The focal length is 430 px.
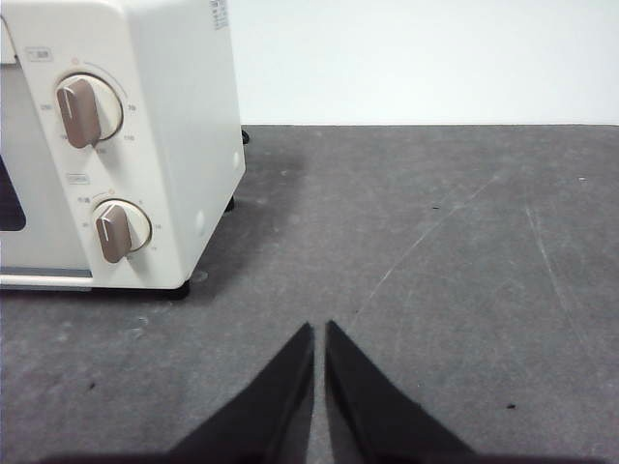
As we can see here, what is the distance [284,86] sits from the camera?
67.4 cm

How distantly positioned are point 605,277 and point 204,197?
0.33m

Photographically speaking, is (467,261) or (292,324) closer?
(292,324)

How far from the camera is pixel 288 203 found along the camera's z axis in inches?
18.55

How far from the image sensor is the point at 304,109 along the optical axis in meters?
0.69

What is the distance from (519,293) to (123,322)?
296 mm

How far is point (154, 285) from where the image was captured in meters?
0.30

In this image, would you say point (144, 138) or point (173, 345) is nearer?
point (144, 138)

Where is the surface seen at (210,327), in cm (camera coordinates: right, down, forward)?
(-7.5, 6.8, 30.8)

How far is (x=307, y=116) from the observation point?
2.288 feet

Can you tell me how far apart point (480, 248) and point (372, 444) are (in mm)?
351

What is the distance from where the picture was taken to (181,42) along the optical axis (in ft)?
0.93

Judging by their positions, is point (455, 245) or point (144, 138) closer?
point (144, 138)

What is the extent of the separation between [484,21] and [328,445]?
23.85 inches

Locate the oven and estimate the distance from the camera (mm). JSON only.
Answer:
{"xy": [127, 135], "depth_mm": 246}

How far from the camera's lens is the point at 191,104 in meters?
0.30

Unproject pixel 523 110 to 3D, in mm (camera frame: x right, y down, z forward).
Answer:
(321, -187, 681)

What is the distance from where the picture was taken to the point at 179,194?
285mm
